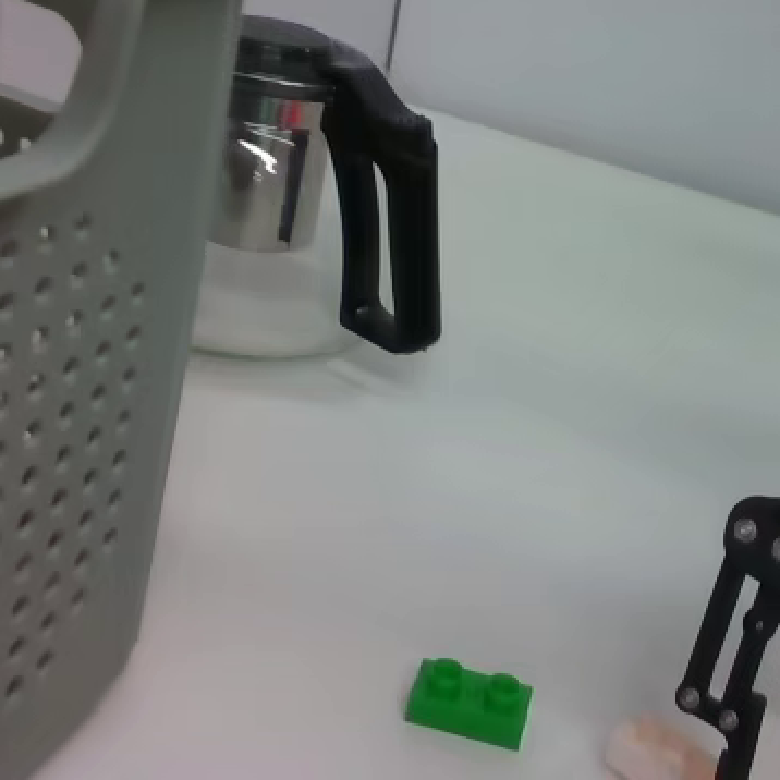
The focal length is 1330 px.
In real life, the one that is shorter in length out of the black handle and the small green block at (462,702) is the small green block.
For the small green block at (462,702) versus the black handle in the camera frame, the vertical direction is down.
